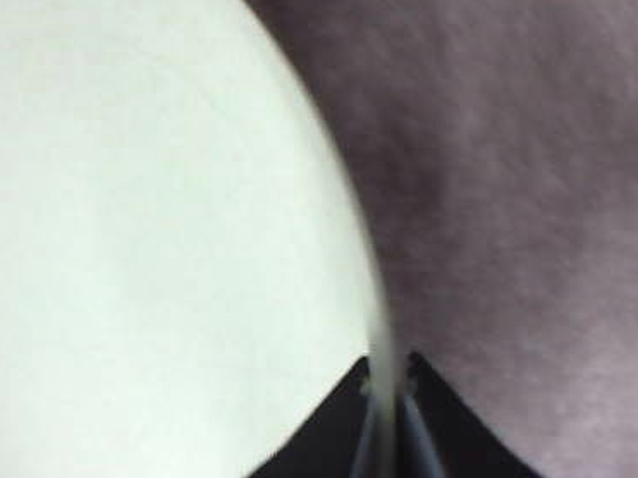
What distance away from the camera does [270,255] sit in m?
0.163

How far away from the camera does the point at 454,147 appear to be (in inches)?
7.64

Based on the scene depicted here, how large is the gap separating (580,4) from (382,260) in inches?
3.19

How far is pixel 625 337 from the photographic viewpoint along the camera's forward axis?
0.577 ft

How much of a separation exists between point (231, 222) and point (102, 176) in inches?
1.44

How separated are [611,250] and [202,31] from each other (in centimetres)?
10.4

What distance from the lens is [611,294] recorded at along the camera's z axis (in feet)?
0.580

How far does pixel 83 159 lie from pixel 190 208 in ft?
0.104

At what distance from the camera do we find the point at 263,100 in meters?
0.159

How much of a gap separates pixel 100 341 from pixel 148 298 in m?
0.019

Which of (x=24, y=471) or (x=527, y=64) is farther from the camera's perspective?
(x=24, y=471)

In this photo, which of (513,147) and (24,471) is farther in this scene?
(24,471)

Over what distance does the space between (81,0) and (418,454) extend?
0.426 ft

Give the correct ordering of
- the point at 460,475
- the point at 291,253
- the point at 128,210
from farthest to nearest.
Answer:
the point at 128,210
the point at 291,253
the point at 460,475

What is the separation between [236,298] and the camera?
0.168 m

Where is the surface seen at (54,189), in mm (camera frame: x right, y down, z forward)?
(-63, -12, 192)

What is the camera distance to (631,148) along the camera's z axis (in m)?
0.172

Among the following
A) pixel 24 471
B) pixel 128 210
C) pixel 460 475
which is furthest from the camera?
pixel 24 471

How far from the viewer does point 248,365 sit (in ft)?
0.552

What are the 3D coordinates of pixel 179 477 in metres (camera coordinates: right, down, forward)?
(-0.031, 0.054, 0.179)

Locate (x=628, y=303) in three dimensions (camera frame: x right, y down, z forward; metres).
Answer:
(0.072, 0.015, 0.175)

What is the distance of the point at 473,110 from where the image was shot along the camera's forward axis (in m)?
0.191

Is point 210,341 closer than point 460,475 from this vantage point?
No
